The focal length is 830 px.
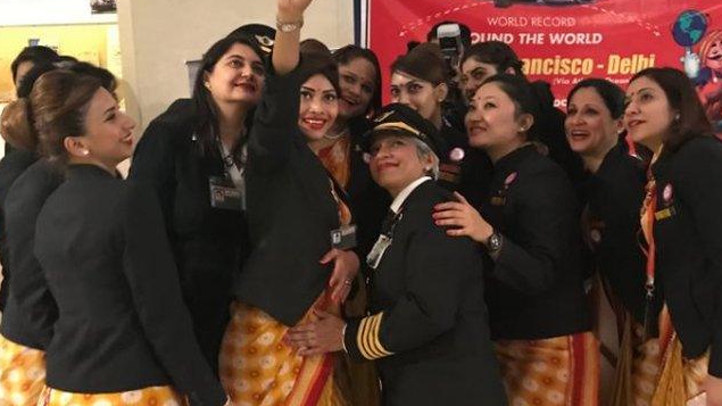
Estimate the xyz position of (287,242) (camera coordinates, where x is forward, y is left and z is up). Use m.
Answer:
(2.03, 0.18, -0.10)

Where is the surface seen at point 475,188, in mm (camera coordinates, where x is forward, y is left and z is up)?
(2592, -354, 45)

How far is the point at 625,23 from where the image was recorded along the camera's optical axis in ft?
14.6

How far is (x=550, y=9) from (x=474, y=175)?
7.01 ft

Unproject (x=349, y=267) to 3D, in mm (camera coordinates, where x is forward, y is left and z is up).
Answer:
(2116, 29, -166)

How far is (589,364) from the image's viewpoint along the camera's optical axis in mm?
2315

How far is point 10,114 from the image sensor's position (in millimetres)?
2133

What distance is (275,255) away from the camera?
2032 mm

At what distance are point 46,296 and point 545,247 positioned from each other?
1.28 m

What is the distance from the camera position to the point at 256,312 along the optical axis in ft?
6.76

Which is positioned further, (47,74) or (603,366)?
(603,366)

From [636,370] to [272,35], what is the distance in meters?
1.43

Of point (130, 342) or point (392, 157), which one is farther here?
point (392, 157)

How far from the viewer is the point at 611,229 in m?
2.39

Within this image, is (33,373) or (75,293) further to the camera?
(33,373)

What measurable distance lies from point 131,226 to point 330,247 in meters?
0.59

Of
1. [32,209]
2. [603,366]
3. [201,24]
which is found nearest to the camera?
[32,209]

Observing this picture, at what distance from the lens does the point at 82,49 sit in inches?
302

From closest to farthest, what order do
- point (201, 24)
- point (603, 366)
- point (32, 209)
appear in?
point (32, 209) → point (603, 366) → point (201, 24)

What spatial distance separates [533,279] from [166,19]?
275cm

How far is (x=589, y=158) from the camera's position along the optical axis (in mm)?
2604

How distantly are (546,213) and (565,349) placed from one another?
15.4 inches

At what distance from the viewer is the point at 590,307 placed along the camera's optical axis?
2561 millimetres
